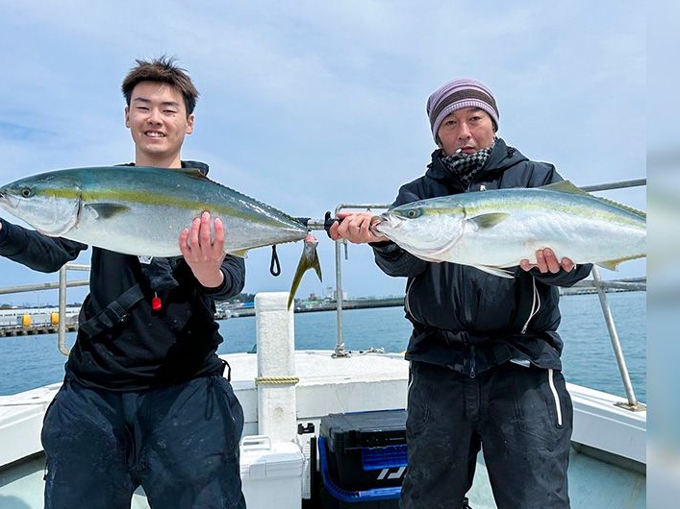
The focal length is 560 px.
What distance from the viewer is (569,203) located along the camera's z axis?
2.75m

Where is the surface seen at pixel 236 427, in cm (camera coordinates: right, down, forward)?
(-48, 80, 257)

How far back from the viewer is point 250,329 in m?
56.0

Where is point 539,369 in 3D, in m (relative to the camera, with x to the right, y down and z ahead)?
(1.00, 0.58, 2.89)

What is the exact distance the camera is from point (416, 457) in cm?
293

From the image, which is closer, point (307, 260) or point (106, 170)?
point (106, 170)

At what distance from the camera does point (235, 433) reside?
2538 mm

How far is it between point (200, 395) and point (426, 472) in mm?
1240

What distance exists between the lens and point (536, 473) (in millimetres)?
2717

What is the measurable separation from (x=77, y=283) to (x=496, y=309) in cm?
379

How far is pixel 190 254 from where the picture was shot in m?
2.43

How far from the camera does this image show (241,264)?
280 centimetres

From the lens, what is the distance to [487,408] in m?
2.88

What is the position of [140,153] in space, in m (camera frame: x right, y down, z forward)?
(-1.01, -0.52, 2.78)

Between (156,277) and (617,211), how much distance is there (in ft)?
7.30

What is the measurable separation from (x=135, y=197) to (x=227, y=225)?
426mm

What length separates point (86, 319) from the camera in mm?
2565

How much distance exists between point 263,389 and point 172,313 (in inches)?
106

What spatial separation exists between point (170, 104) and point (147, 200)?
1.93ft

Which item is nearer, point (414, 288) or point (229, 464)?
point (229, 464)
